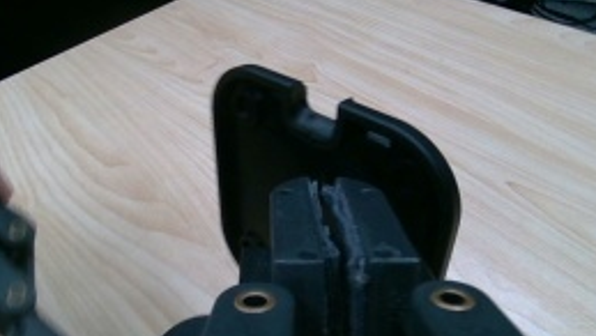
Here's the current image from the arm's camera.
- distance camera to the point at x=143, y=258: 0.294 metres.
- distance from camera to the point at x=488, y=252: 0.269 metres.
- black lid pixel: x=334, y=143
